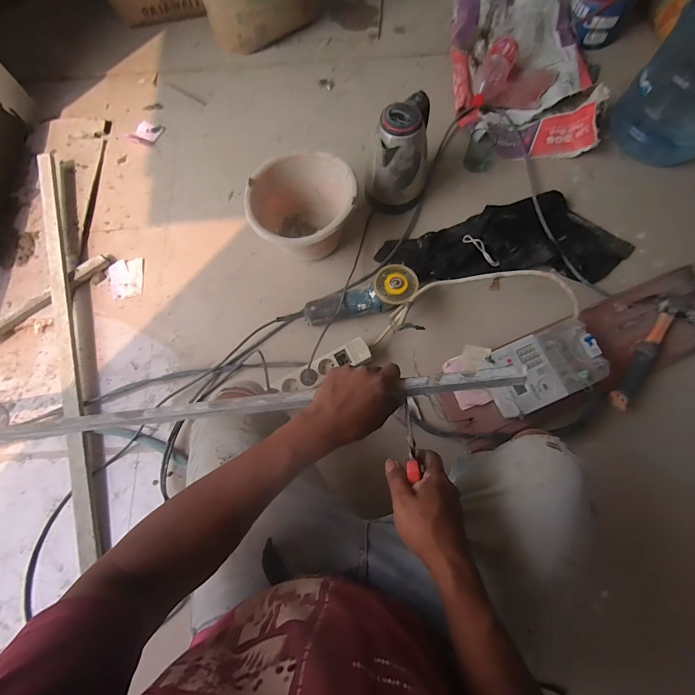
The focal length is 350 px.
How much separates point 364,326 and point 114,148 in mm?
935

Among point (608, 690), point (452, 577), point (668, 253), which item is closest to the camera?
point (452, 577)

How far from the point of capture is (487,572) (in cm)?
38.7

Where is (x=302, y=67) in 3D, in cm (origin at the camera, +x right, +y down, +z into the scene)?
(-14.4, -88.7, 109.3)

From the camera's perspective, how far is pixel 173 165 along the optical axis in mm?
996

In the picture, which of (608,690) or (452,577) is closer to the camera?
(452,577)

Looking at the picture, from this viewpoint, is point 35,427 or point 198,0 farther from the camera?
point 198,0

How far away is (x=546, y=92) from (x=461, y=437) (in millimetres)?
986

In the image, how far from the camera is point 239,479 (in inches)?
13.42

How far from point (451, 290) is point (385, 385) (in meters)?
0.54

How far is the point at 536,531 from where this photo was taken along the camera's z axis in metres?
0.39

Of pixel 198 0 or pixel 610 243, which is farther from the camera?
pixel 198 0

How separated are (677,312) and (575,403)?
1.083 feet

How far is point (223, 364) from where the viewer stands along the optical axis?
81.3 cm

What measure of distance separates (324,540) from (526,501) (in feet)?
0.82

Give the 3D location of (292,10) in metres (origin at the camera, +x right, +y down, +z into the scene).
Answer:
(-0.167, -1.017, 1.043)

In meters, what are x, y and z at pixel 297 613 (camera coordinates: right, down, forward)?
(-0.045, 0.240, 0.311)

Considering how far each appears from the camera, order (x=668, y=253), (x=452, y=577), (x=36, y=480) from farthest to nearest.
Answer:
(x=668, y=253) > (x=36, y=480) > (x=452, y=577)

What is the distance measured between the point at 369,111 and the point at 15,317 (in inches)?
43.03

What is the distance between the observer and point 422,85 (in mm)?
1048

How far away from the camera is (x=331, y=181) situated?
2.655 ft

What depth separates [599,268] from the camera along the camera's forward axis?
2.849 ft

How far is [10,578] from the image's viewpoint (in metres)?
0.71
